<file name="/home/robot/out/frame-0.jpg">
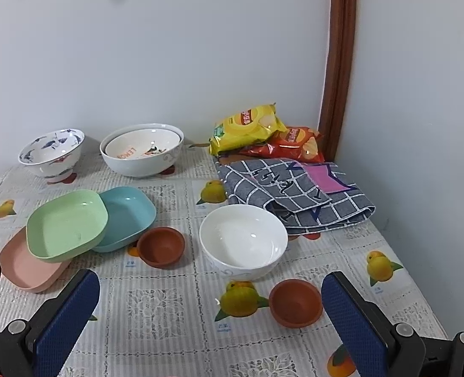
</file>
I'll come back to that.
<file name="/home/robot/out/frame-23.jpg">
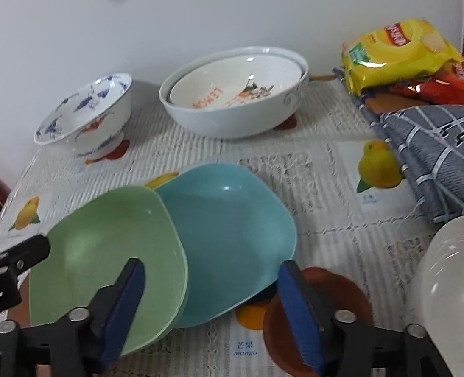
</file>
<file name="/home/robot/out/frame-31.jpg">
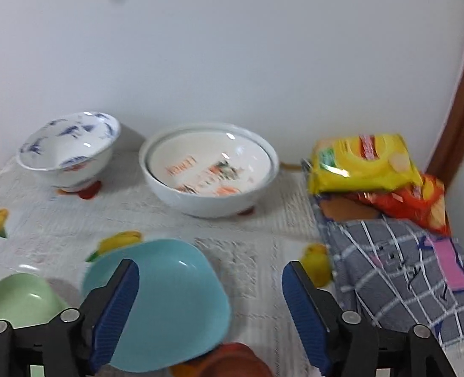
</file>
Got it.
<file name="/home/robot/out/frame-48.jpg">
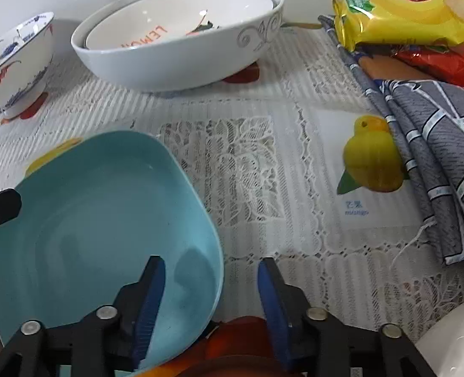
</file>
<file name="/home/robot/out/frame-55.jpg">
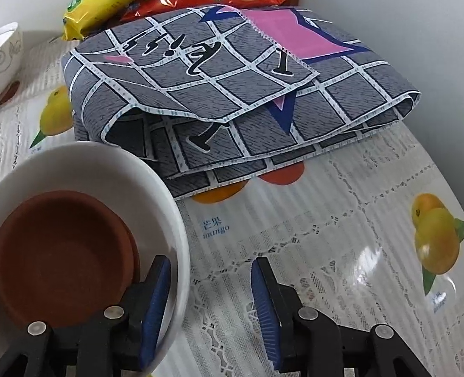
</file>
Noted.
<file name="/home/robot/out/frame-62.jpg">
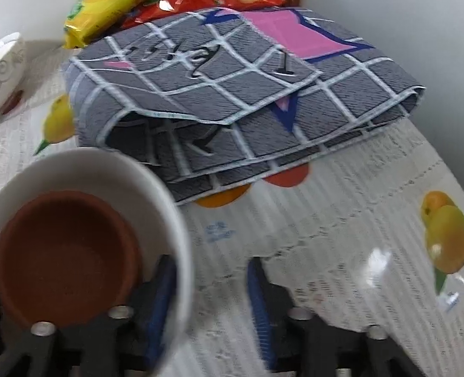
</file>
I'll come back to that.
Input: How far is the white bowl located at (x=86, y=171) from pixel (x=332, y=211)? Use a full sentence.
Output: The 3D distance between the white bowl located at (x=86, y=171) and pixel (x=332, y=211) comes to 5.7 inches.
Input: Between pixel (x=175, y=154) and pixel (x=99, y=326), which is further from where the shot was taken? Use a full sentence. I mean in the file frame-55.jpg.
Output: Of pixel (x=99, y=326) and pixel (x=175, y=154), the one with the larger depth is pixel (x=175, y=154).
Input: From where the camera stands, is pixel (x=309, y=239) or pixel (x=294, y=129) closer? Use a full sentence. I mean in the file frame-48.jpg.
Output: Between pixel (x=294, y=129) and pixel (x=309, y=239), the nearer to the camera turns out to be pixel (x=309, y=239).
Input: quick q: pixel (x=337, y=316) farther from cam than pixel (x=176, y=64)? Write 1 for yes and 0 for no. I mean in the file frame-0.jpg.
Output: 0
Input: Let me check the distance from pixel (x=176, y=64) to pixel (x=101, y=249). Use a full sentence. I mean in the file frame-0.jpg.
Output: Going straight from pixel (x=176, y=64) to pixel (x=101, y=249) covers 18.7 inches.
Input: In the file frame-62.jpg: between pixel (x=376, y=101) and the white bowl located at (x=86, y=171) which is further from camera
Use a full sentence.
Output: In terms of distance to the camera, between pixel (x=376, y=101) and the white bowl located at (x=86, y=171) the larger belongs to pixel (x=376, y=101).
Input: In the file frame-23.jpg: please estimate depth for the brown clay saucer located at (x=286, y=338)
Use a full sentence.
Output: Looking through the camera, the brown clay saucer located at (x=286, y=338) is about 5.8 inches away.
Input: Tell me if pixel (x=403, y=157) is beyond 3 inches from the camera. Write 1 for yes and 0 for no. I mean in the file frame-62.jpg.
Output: 1
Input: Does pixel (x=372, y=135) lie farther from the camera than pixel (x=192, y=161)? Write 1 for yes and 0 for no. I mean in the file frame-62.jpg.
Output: 1
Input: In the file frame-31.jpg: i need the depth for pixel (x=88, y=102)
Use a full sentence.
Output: Measured from the camera, pixel (x=88, y=102) is 16.5 inches away.
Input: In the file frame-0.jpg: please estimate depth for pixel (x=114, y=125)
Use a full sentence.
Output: Pixel (x=114, y=125) sits 25.0 inches from the camera.
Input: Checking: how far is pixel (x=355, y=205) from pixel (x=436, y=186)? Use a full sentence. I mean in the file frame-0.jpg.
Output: distance from pixel (x=355, y=205) to pixel (x=436, y=186) is roughly 7.8 inches
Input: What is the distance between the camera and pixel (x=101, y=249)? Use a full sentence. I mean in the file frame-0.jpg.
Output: Pixel (x=101, y=249) is at a depth of 14.1 inches.
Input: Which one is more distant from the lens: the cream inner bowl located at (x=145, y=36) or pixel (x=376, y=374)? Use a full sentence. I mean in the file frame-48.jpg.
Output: Of the cream inner bowl located at (x=145, y=36) and pixel (x=376, y=374), the one farther from the camera is the cream inner bowl located at (x=145, y=36).
